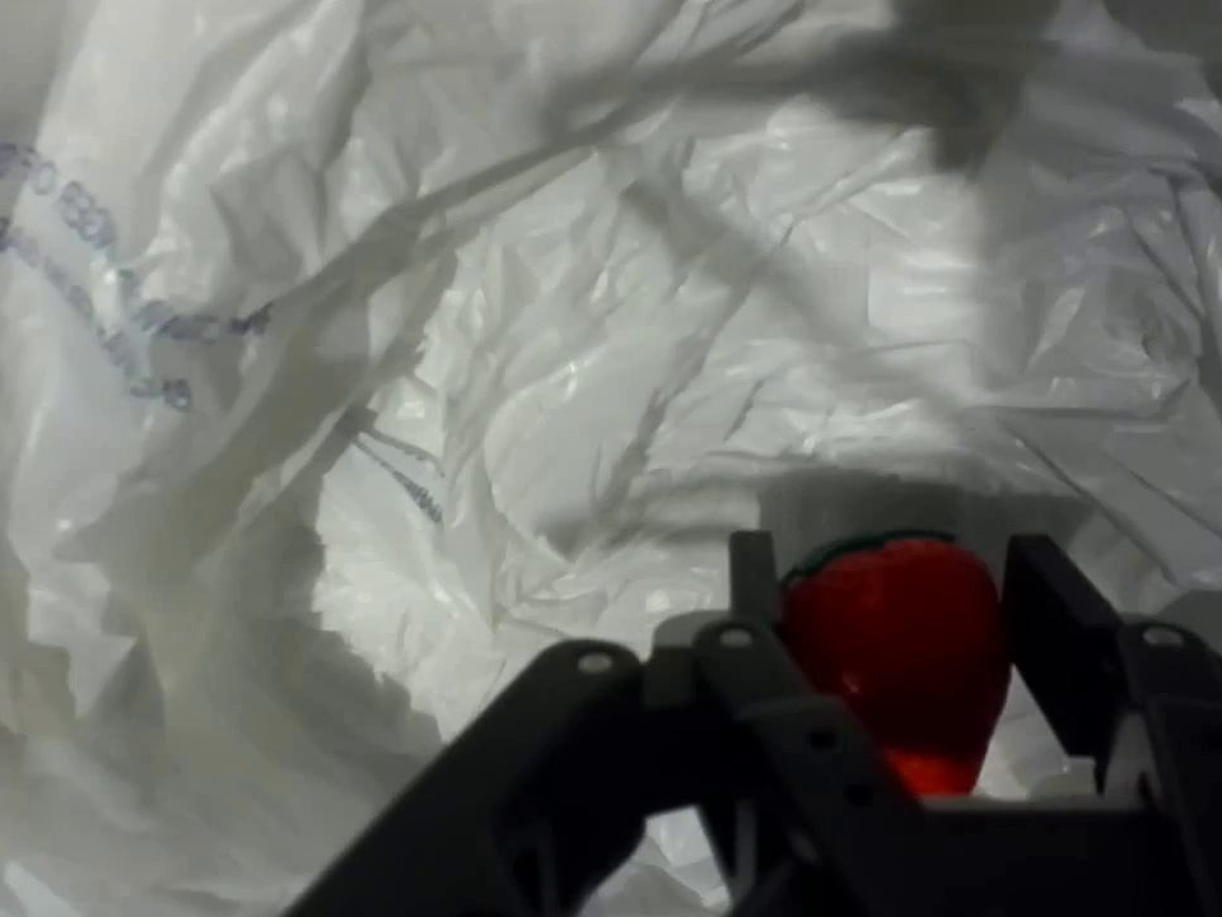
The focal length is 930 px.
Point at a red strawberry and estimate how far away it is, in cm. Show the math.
Location: (892, 622)
Edge pixels: (834, 555), (994, 726)
Size in the image = sqrt((994 - 834)**2 + (726 - 555)**2) = 234 px
Actual size ~ 3.9 cm
Distance from the camera = focal length * actual size / size in the image = 930 * 3.9 / 234 = 15.5 cm
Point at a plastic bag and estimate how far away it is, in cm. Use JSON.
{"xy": [434, 303], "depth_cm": 17.9}
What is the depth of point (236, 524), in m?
0.188
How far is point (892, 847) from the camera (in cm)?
8.0
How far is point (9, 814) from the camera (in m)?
0.160
